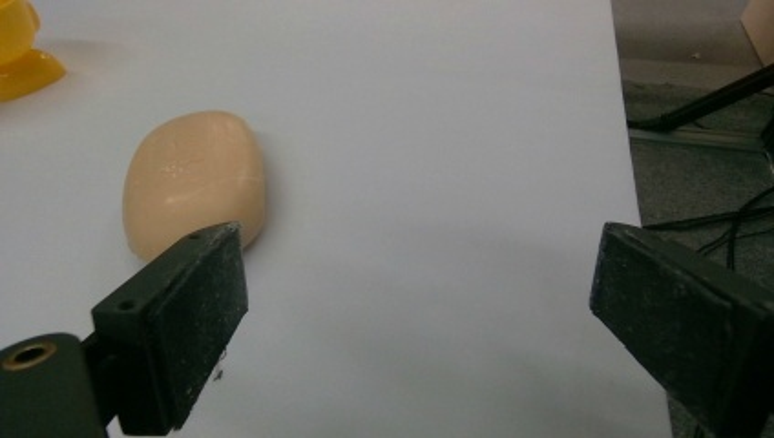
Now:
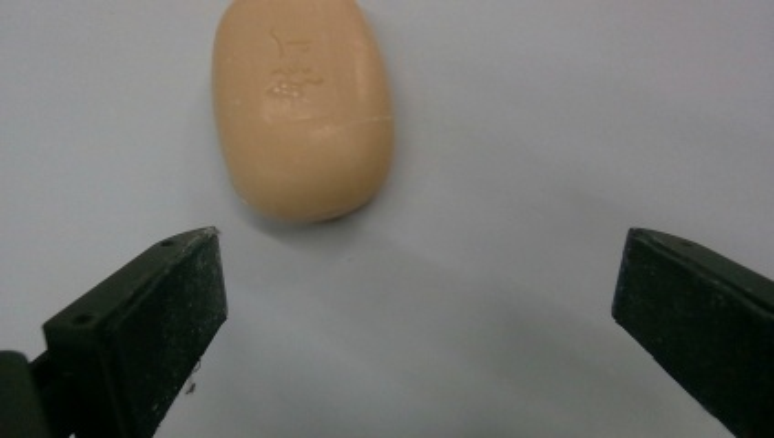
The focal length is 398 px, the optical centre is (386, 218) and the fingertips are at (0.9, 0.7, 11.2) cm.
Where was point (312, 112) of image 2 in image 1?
[192, 178]
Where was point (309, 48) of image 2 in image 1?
[197, 143]
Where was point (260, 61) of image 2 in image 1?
[159, 156]
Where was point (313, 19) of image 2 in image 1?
[204, 123]
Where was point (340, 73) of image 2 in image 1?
[217, 153]
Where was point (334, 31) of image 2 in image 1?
[219, 128]
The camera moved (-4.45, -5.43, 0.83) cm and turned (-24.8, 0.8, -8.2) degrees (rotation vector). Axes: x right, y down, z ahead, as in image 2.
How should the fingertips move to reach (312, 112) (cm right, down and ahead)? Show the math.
Same point in image 1: (192, 178)
Lens distortion: small
Corrected for the turn = (192, 178) rotated by (24.8, -0.8, 8.2) degrees = (173, -53)
Parallax in y = -53 − 112 = -165 px
Pixels from centre = -53 − 218 = -271 px
Depth = (focal length × move down − pixels from centre × move ahead) / parallax = (398 × (-5.43) − (-271) × 0.83) / (-165) = (-2161.14 − (-224.93)) / (-165) = -1936.21 / (-165) = 11.7 cm
Right of the camera = (x − centre x) × depth / focal length = (312 − 386) × 11.7 / 398 = -2.2 cm
Down from the camera = (y − centre y) × depth / focal length = (112 − 218) × 11.7 / 398 = -3.1 cm
From the fingertips = (right, down, depth) − fingertips = (-2.2, -3.1, 11.7) − (0.9, 0.7, 11.2) = (-3.1, -3.8, 0.5) cm
Between the fingers? no
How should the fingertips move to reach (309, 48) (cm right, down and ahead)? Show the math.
Same point in image 1: (197, 143)
Lens distortion: small
Corrected for the turn = (197, 143) rotated by (24.8, -0.8, 8.2) degrees = (176, -103)
Parallax in y = -103 − 48 = -151 px
Pixels from centre = -103 − 218 = -321 px
Depth = (focal length × move down − pixels from centre × move ahead) / parallax = (398 × (-5.43) − (-321) × 0.83) / (-151) = (-2161.14 − (-266.43)) / (-151) = -1894.71 / (-151) = 12.5 cm
Right of the camera = (x − centre x) × depth / focal length = (309 − 386) × 12.5 / 398 = -2.4 cm
Down from the camera = (y − centre y) × depth / focal length = (48 − 218) × 12.5 / 398 = -5.3 cm
From the fingertips = (right, down, depth) − fingertips = (-2.4, -5.3, 12.5) − (0.9, 0.7, 11.2) = (-3.3, -6.0, 1.3) cm
Between the fingers? no
